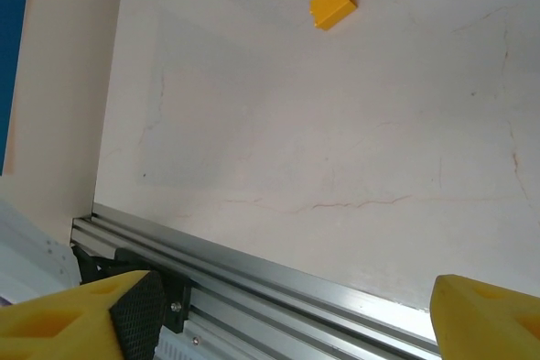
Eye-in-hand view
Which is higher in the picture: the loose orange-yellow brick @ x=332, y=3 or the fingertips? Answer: The loose orange-yellow brick @ x=332, y=3.
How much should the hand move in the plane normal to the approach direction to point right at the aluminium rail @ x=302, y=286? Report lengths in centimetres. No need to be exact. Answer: right by 1; down by 19
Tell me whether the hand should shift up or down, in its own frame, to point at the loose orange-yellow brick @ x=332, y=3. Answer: up
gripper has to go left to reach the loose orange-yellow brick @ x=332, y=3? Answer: No.
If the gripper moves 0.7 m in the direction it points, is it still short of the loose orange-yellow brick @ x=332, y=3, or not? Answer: No.
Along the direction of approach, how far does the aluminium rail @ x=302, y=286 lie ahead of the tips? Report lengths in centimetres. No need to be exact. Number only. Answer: 19
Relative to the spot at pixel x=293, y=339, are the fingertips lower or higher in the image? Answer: Higher.
